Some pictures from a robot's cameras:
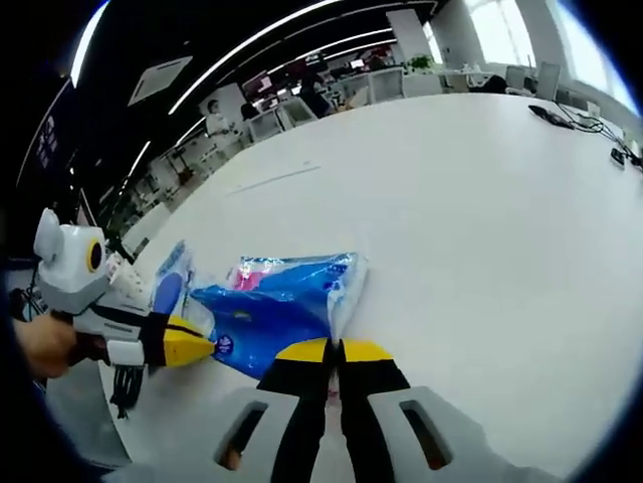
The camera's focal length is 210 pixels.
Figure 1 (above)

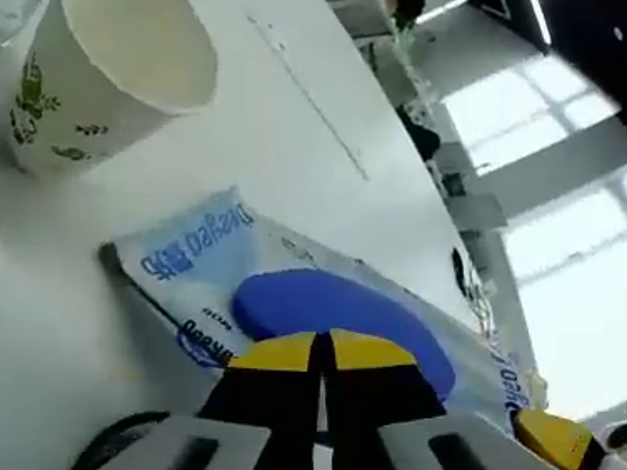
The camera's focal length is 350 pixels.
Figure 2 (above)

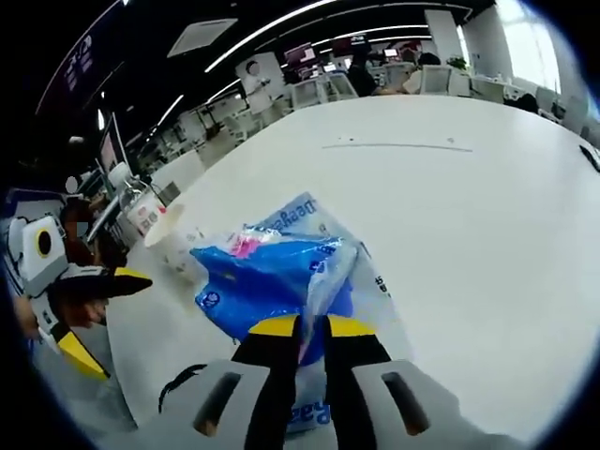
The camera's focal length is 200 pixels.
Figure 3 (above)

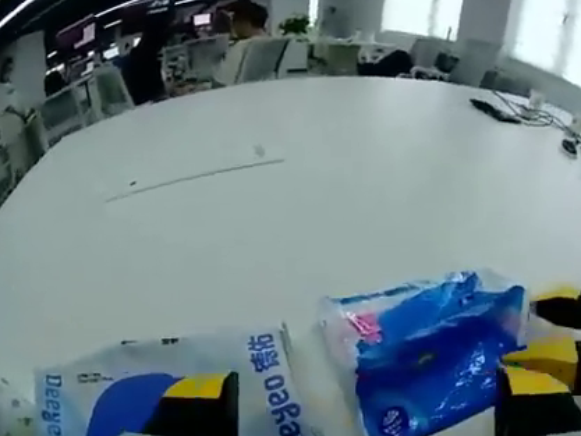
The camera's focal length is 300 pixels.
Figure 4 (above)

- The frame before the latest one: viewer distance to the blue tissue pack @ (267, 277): 13 centimetres
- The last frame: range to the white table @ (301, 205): 32 centimetres
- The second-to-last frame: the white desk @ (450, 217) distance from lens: 16 centimetres
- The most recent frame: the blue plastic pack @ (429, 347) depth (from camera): 14 centimetres
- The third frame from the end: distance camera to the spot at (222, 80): 27 centimetres
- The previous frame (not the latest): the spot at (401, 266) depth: 15 centimetres
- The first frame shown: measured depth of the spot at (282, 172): 42 centimetres
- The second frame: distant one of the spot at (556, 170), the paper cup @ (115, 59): The spot at (556, 170)
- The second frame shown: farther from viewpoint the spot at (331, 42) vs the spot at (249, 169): The spot at (331, 42)
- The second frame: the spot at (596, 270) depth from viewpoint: 191 centimetres
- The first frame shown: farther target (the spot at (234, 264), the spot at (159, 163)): The spot at (159, 163)
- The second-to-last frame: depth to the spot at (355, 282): 14 centimetres
